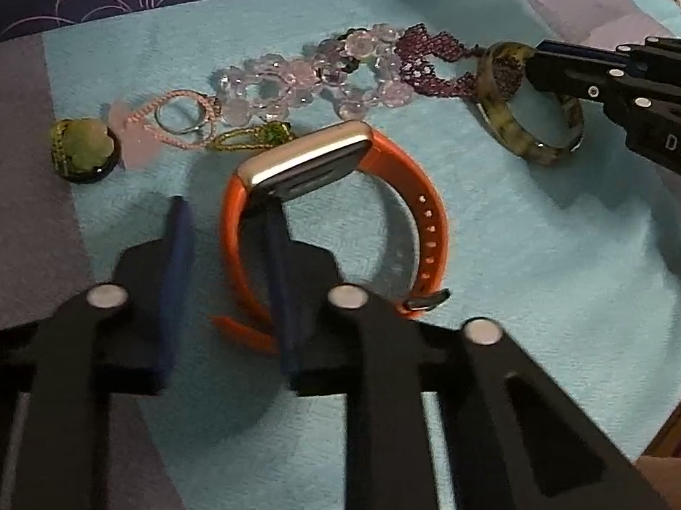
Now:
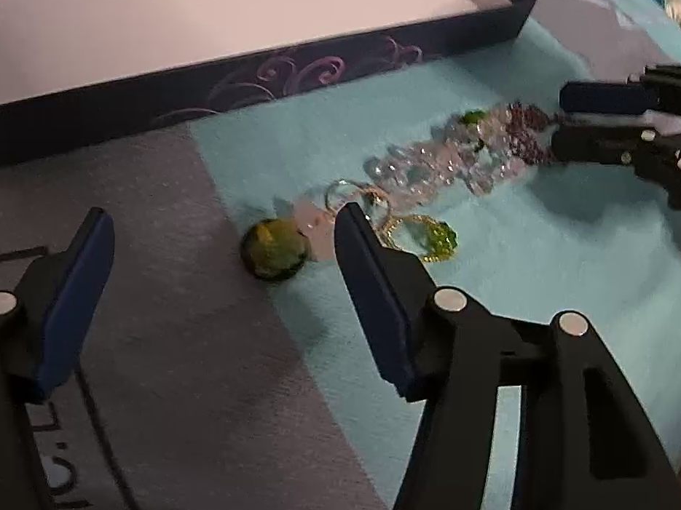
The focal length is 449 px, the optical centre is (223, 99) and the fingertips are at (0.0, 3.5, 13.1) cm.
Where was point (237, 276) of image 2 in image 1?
[46, 175]
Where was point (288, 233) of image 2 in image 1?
[94, 132]
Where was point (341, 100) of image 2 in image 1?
[204, 14]
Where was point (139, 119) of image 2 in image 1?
out of view
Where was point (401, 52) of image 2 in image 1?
out of view
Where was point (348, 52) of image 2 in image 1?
out of view
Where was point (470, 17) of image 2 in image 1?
out of view
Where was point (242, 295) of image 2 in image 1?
[45, 193]
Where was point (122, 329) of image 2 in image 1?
out of view
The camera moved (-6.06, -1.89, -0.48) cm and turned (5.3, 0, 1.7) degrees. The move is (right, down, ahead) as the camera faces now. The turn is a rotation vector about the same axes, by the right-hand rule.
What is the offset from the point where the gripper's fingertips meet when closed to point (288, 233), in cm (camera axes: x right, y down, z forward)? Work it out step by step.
Match in image 1: (94, 132)
Lens distortion: small
Without the rotation = (94, 132) rotated by (-5.3, 0, -1.7) degrees = (94, 178)
Shift in x = 94 - 288 = -194 px
Pixels from centre = 94 - 223 = -129 px
Depth = (focal length * move right - pixels from centre * move ahead) / shift = (449 * (-6.06) - (-129) * (-0.48)) / (-194) = (-2720.94 - 61.92) / (-194) = -2782.86 / (-194) = 14.3 cm
Right of the camera: about 2.2 cm
Down from the camera: about 4.4 cm
From the fingertips = (right, down, depth) - fingertips = (2.2, 4.4, 14.3) - (0.0, 3.5, 13.1) = (2.2, 0.9, 1.2) cm
Would the fingertips close on that exact spot? maybe
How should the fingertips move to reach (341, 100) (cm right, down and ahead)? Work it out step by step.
Match in image 1: (204, 14)
Lens distortion: small
Without the rotation = (204, 14) rotated by (-5.3, 0, -1.7) degrees = (202, 57)
Shift in x = 202 - 341 = -139 px
Pixels from centre = 202 - 223 = -21 px
Depth = (focal length * move right - pixels from centre * move ahead) / shift = (449 * (-6.06) - (-21) * (-0.48)) / (-139) = (-2720.94 - 10.08) / (-139) = -2731.02 / (-139) = 19.6 cm
Right of the camera: about 5.3 cm
Down from the camera: about 0.1 cm
From the fingertips = (right, down, depth) - fingertips = (5.3, 0.1, 19.6) - (0.0, 3.5, 13.1) = (5.3, -3.4, 6.5) cm
Would the fingertips close on that exact spot? no
